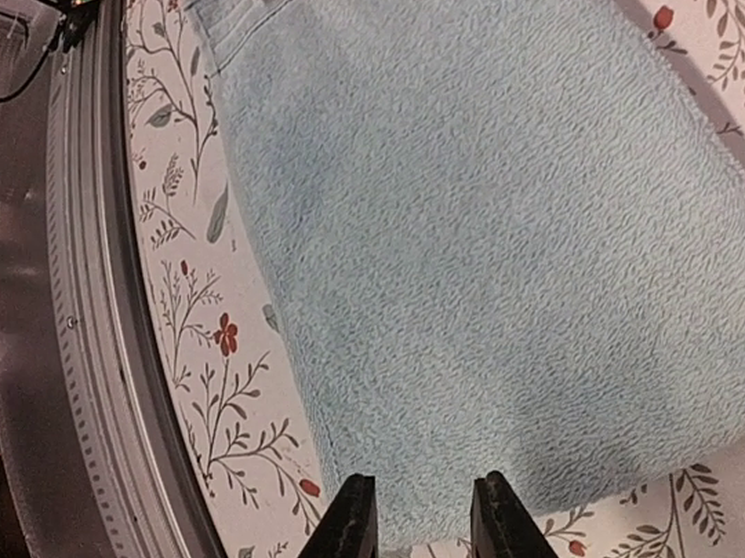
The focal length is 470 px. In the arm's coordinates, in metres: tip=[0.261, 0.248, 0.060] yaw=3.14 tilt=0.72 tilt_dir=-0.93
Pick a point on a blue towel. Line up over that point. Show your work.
Blue towel: at (533, 281)
Spot straight below the gripper: (488, 442)
Gap right in the picture ≈ 0.014 m
Gap up in the picture ≈ 0.047 m
Picture right, in the arm's axes = (cos(yaw), sin(yaw)) = (cos(3.14), sin(3.14)) = (-1.000, 0.002)
Picture up, in the arm's axes = (-sin(yaw), cos(yaw)) = (-0.002, -1.000)
Move = gap right * picture right + gap up * picture up = 0.014 * (-1.000, 0.002) + 0.047 * (-0.002, -1.000) = (-0.014, -0.047) m
Target = tip + move = (0.261, 0.248) + (-0.014, -0.047) = (0.247, 0.201) m
Distance to move = sqrt((-0.014)^2 + (-0.047)^2) = 0.049 m
Lined up already (within 0.02 m)? 0.049 >= 0.02, so no
